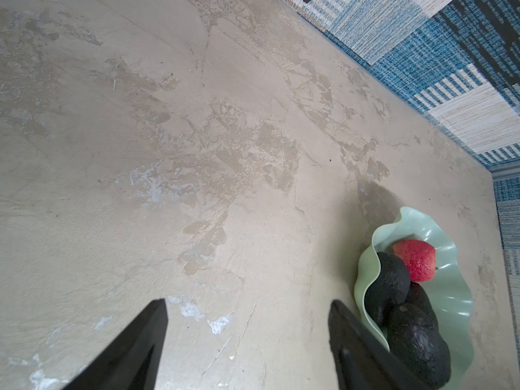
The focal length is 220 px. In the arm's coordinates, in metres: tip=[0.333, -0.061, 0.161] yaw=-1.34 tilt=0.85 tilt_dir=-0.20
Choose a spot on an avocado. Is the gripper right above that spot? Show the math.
Avocado: pixel (419, 347)
Where the gripper would land: (180, 283)
Gap right in the image ≈ 0.241 m
Gap up in the image ≈ -0.064 m
Image right, in the arm's axes = (cos(yaw), sin(yaw)) = (cos(-1.34), sin(-1.34)) = (0.229, -0.973)
Image up, in the arm's axes = (-sin(yaw), cos(yaw)) = (0.973, 0.229)
Move = gap right * image right + gap up * image up = 0.241 * (0.229, -0.973) + (-0.064) * (0.973, 0.229) = (-0.007, -0.249) m
Target = tip + move = (0.333, -0.061) + (-0.007, -0.249) = (0.326, -0.310) m
Distance to move = sqrt((-0.007)^2 + (-0.249)^2) = 0.249 m
Lined up (within 0.02 m)? 0.249 >= 0.02, so no
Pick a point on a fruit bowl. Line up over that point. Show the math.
Fruit bowl: pixel (447, 290)
Where the gripper would land: (180, 283)
Gap right in the image ≈ 0.402 m
Gap up in the image ≈ -0.024 m
Image right, in the arm's axes = (cos(yaw), sin(yaw)) = (cos(-1.34), sin(-1.34)) = (0.229, -0.973)
Image up, in the arm's axes = (-sin(yaw), cos(yaw)) = (0.973, 0.229)
Move = gap right * image right + gap up * image up = 0.402 * (0.229, -0.973) + (-0.024) * (0.973, 0.229) = (0.069, -0.397) m
Target = tip + move = (0.333, -0.061) + (0.069, -0.397) = (0.402, -0.458) m
Distance to move = sqrt(0.069^2 + (-0.397)^2) = 0.403 m
Already lined up (within 0.02 m)? 0.403 >= 0.02, so no
